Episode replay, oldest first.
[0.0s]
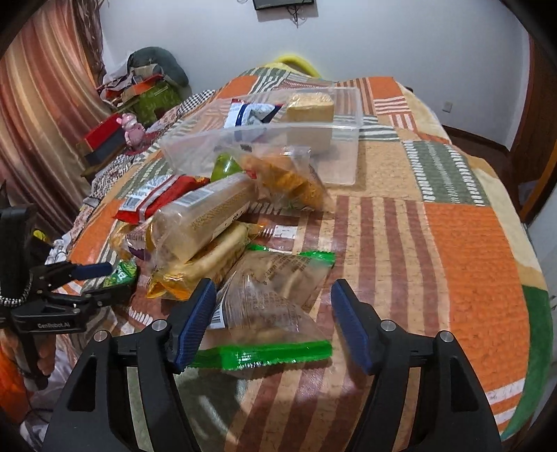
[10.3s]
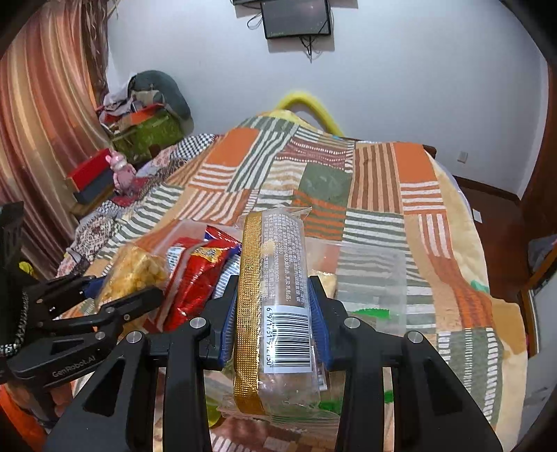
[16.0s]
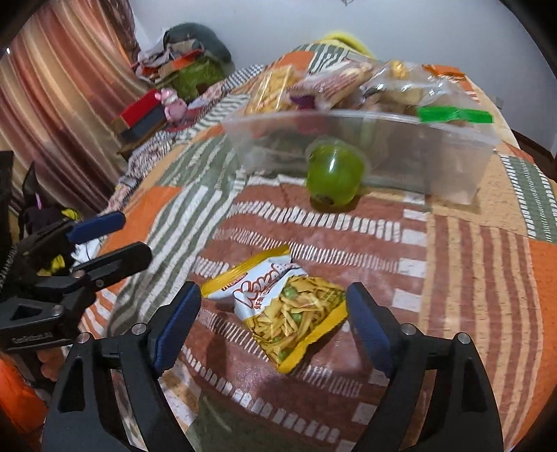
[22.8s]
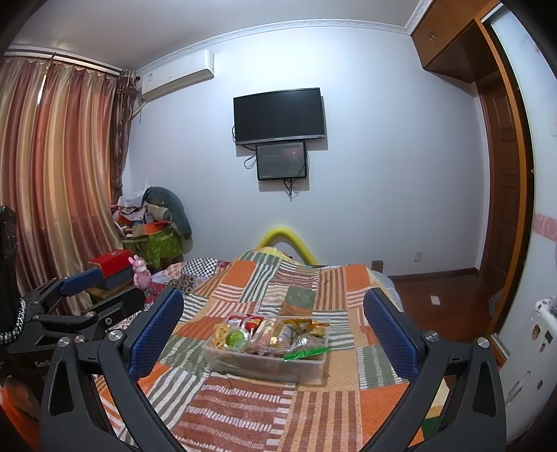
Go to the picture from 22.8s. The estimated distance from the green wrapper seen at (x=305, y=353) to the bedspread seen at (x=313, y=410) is 11.5 centimeters.
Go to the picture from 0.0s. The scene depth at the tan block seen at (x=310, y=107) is 20.2 centimeters.
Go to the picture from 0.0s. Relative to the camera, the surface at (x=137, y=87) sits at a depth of 108.2 centimeters.
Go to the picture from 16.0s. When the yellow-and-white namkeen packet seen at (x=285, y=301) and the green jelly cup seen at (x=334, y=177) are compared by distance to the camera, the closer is the yellow-and-white namkeen packet.
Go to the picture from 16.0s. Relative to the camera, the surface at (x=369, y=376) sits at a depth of 8.9 centimeters.
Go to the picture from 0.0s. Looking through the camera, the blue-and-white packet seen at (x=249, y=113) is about 27.6 centimeters away.
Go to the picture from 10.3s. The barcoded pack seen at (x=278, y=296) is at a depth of 9.6 centimeters.
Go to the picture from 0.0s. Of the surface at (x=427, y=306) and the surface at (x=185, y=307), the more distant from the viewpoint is the surface at (x=427, y=306).
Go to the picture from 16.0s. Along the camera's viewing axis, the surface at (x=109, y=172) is 127.5 centimeters out.
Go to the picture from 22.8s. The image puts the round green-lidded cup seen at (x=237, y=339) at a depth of 39.3 centimeters.
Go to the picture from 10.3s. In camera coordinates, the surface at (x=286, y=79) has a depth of 114.0 centimeters.
